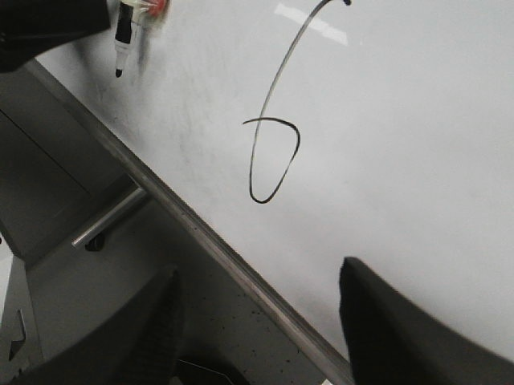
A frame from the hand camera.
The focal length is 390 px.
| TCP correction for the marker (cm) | 10.4 left; 7.4 up |
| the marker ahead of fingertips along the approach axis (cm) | 23.6 |
